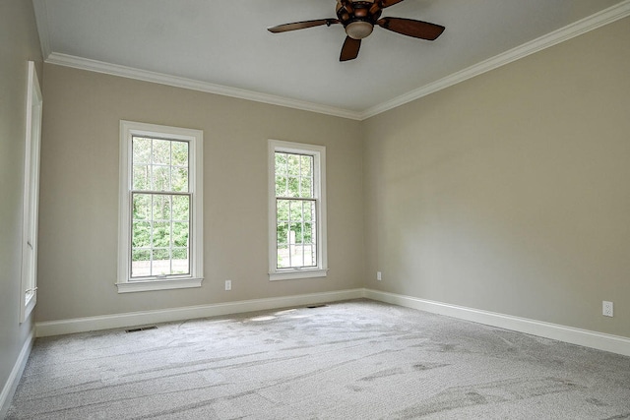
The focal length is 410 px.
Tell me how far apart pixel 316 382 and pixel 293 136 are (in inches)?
147

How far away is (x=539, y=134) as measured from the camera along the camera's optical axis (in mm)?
4023

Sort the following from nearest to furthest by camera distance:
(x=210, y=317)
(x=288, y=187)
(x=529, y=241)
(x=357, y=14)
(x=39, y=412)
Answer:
(x=39, y=412)
(x=357, y=14)
(x=529, y=241)
(x=210, y=317)
(x=288, y=187)

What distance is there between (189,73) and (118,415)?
145 inches

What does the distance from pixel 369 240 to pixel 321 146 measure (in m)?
1.59

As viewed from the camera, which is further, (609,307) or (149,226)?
(149,226)

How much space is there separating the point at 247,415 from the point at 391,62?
3765 millimetres

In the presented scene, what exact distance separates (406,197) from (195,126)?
114 inches

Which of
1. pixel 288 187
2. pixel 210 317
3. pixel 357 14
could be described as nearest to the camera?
pixel 357 14

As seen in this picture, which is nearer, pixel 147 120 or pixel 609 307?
pixel 609 307

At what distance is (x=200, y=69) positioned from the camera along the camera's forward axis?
4.62 meters

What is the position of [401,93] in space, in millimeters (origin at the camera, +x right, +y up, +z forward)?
(1159, 1563, 5508)

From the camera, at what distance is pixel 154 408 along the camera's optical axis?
93.6 inches

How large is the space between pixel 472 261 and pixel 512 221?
2.15 ft

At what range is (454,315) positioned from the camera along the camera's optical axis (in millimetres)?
4809

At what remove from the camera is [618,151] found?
344cm

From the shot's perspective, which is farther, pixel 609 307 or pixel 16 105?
pixel 609 307

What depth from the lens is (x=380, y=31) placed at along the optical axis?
3834mm

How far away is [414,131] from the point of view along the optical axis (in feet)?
17.9

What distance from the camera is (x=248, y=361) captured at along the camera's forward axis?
10.6 ft

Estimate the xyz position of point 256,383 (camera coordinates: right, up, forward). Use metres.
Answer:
(-0.40, -1.17, 2.76)

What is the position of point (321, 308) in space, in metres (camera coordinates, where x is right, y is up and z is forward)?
(0.08, -1.29, 5.34)

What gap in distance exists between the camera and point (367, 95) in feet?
18.3
